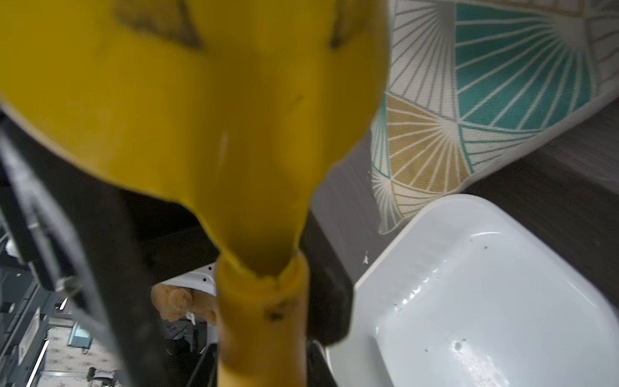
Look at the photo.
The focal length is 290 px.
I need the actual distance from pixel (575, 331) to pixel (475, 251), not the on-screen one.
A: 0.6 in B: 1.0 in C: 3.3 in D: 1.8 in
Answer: C
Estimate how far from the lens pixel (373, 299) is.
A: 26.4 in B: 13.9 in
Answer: B
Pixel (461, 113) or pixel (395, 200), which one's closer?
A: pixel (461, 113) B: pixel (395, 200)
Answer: A
